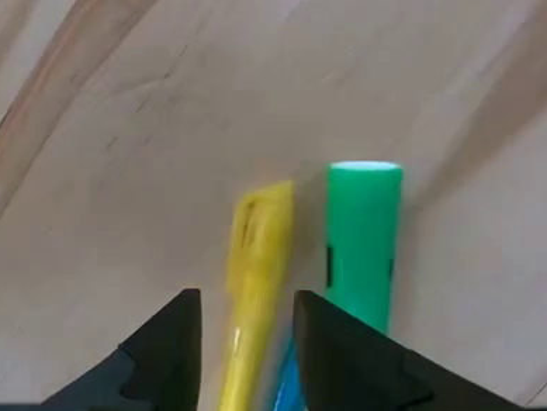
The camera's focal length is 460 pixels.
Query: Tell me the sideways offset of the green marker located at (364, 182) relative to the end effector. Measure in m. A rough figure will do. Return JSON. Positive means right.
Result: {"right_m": 0.03}
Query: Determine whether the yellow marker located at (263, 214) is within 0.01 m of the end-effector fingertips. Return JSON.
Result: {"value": false}
